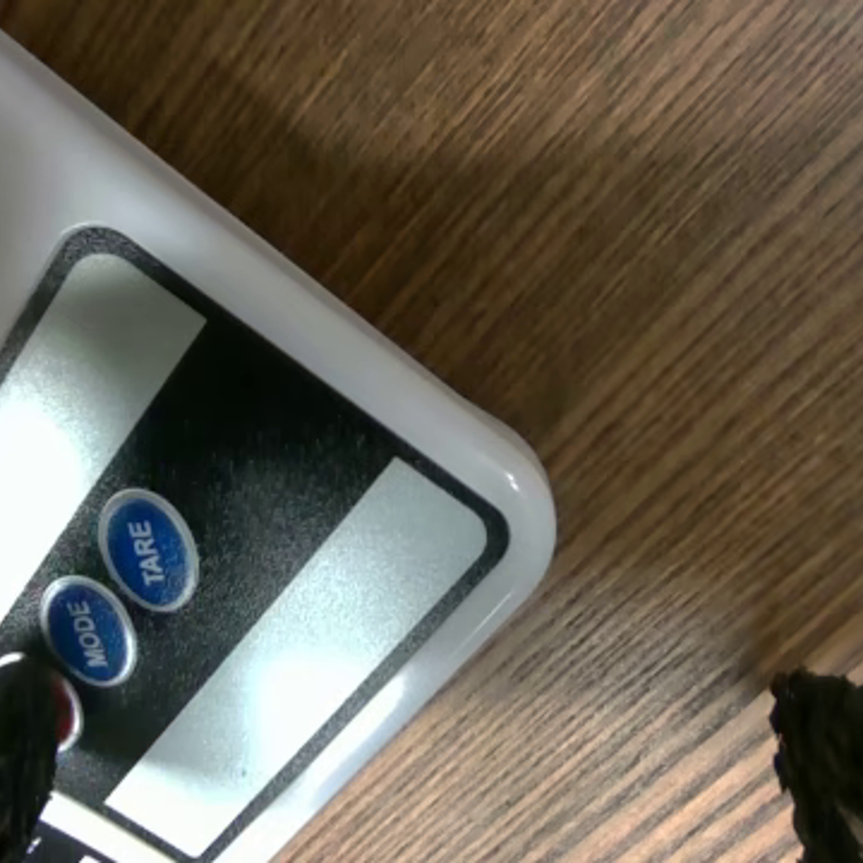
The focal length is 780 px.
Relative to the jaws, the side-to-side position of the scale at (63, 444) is 39 millimeters left.
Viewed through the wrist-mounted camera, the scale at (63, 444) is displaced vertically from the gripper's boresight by 35 millimeters up.
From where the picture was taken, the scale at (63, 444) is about 83 millimeters away.
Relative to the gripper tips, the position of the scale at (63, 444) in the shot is higher.
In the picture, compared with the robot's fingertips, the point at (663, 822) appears lower.
